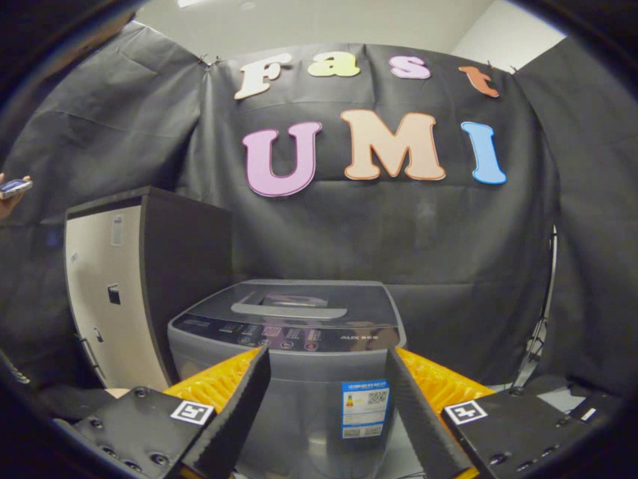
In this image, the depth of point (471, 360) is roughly 663 millimetres.
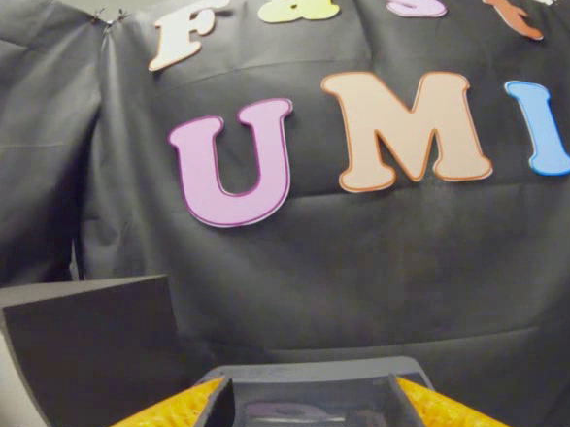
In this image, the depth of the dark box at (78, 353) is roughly 225 millimetres.
